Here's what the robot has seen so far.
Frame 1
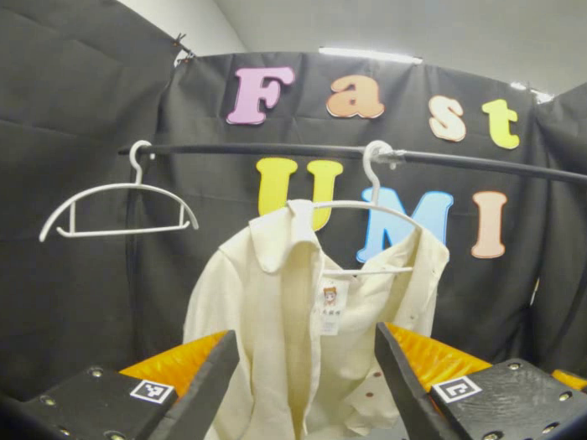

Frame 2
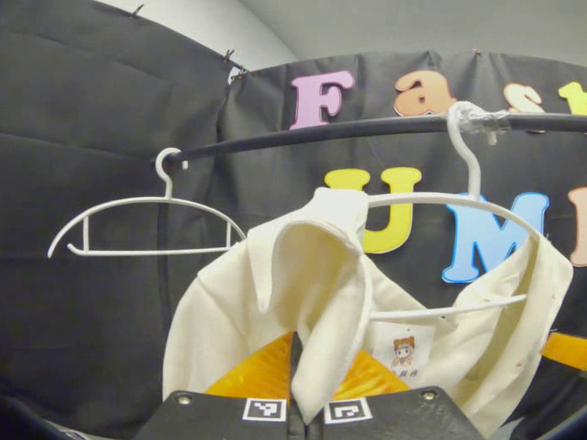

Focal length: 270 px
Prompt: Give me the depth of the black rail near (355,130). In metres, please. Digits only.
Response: 0.261

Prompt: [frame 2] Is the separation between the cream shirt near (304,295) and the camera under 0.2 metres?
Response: yes

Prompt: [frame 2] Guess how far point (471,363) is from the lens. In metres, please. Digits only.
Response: 0.196

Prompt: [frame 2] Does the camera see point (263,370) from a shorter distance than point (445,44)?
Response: yes

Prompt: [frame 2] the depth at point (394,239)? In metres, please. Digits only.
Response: 0.784

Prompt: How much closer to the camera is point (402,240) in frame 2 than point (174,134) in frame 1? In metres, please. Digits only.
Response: 0.329

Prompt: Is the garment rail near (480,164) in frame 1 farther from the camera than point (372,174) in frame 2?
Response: no

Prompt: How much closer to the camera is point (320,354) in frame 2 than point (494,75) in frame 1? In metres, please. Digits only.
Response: 1.778

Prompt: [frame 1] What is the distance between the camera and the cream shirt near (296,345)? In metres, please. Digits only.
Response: 0.284

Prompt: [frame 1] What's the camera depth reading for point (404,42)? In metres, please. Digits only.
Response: 1.868

